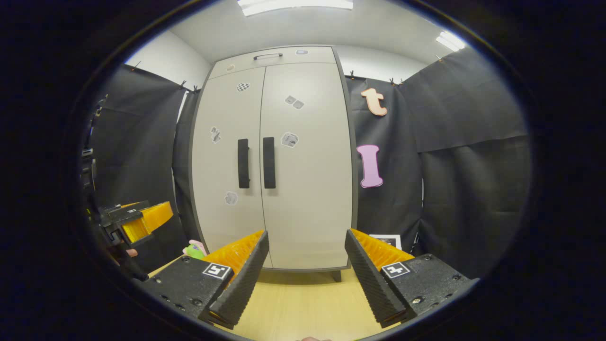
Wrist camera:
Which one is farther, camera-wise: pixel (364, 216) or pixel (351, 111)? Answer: That's pixel (364, 216).
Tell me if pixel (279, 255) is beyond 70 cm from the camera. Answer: no
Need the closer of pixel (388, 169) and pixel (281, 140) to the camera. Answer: Looks like pixel (281, 140).
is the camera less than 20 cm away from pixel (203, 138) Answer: no
